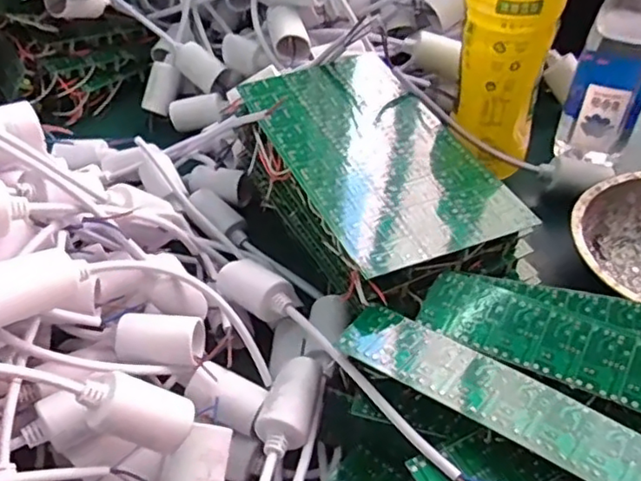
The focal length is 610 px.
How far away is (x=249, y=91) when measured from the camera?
441 millimetres

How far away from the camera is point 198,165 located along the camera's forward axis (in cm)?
48.7

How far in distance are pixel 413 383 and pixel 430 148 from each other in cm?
16.6

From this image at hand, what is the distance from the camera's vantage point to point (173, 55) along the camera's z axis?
558mm

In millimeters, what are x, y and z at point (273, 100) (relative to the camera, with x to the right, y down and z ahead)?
(-34, -96, 435)

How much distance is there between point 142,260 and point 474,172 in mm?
205

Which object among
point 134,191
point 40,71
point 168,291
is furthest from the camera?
point 40,71

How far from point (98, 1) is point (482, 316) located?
439 mm

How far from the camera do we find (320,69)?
0.463 metres

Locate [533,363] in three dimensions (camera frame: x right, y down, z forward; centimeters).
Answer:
(10.5, 6.2, 30.1)

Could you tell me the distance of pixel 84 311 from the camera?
33.0 centimetres

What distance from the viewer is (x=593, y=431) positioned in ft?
0.875

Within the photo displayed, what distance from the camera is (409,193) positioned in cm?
36.4

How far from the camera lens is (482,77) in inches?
17.20

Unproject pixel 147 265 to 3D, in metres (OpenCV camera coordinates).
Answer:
(-0.097, 0.015, 0.339)

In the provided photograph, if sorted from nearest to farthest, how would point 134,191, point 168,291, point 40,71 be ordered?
point 168,291 < point 134,191 < point 40,71

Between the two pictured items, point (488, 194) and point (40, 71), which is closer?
point (488, 194)

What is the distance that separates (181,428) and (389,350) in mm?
109

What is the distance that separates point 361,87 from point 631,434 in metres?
0.292

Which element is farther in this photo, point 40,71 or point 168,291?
point 40,71

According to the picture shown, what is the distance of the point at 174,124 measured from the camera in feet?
1.782

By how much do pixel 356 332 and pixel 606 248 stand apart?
22.7 centimetres
